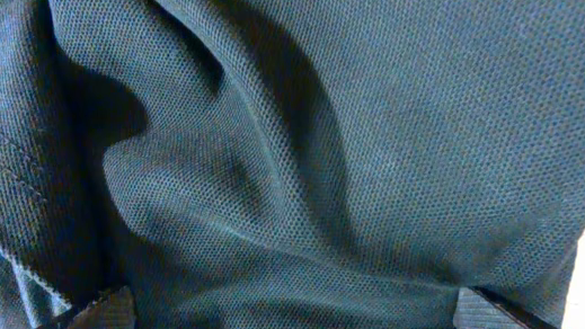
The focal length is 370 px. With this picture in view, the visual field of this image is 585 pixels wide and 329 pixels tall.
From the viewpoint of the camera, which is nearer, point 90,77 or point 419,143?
point 419,143

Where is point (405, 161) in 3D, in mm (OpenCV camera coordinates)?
(27, -1, 86)

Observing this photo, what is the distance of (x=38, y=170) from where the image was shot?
10.1cm

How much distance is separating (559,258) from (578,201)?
14mm

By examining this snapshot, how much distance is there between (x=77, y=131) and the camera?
0.114 meters

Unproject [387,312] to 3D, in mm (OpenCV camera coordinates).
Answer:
(26, 41, 98)

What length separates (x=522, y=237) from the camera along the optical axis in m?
0.083

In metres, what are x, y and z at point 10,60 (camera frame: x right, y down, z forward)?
(-0.078, -0.029, 0.104)

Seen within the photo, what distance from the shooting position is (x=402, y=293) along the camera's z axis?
9.5 centimetres

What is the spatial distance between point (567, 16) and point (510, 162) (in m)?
0.031

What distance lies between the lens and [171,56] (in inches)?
3.92

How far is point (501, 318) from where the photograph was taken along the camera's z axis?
75 mm

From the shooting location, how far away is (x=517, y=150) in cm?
7.6

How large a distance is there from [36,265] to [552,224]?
0.411 feet

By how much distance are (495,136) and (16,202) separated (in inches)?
4.69

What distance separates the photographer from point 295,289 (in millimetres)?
103

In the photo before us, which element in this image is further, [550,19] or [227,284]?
[227,284]

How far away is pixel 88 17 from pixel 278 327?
0.100 metres

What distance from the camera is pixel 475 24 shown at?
7.7 cm
